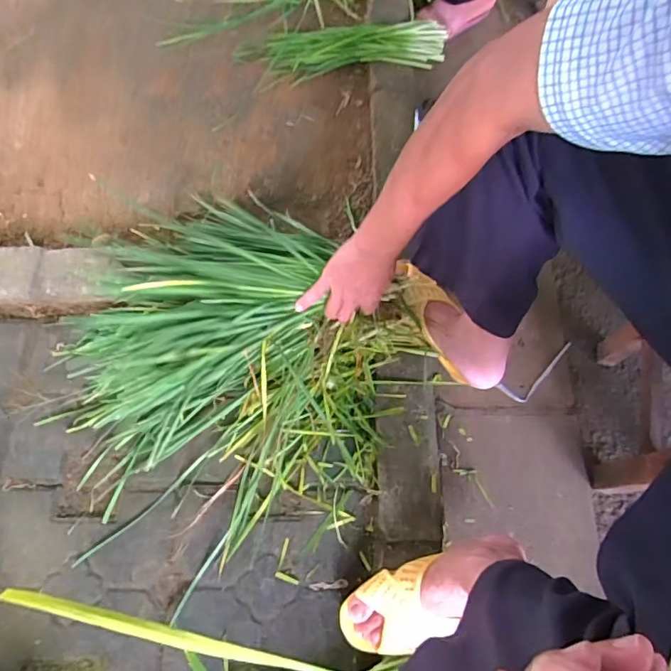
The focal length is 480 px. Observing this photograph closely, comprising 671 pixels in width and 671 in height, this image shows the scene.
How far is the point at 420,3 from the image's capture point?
102.7cm

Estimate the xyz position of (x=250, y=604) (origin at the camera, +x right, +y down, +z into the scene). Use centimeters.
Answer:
(-10.7, 34.0, 61.0)

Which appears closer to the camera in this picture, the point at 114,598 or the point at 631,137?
the point at 631,137

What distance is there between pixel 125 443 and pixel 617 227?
0.640 m

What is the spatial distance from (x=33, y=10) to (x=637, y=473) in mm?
1282

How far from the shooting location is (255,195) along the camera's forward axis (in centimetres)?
82.2

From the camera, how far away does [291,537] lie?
2.093ft

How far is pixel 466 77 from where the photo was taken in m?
0.373

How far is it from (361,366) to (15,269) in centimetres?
53.5

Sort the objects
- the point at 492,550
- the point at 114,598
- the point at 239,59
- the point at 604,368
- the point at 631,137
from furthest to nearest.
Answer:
the point at 239,59 → the point at 604,368 → the point at 114,598 → the point at 492,550 → the point at 631,137

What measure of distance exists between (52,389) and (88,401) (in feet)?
0.192

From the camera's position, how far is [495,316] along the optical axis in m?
0.602

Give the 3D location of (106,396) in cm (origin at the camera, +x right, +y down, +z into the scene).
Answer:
(-32.6, 8.8, 68.8)

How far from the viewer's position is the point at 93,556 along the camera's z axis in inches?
24.81

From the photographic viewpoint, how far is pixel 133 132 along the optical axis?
87.7cm

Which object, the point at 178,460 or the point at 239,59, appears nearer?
the point at 178,460

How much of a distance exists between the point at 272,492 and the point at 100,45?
2.924 ft

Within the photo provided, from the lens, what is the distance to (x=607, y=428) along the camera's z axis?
793 millimetres

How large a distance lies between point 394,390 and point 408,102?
556 mm

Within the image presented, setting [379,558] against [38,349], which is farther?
[38,349]

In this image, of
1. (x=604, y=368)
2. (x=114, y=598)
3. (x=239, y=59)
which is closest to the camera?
(x=114, y=598)

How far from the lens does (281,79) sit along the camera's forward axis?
0.902 metres

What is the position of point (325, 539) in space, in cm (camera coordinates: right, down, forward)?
(-1.3, 26.8, 63.7)
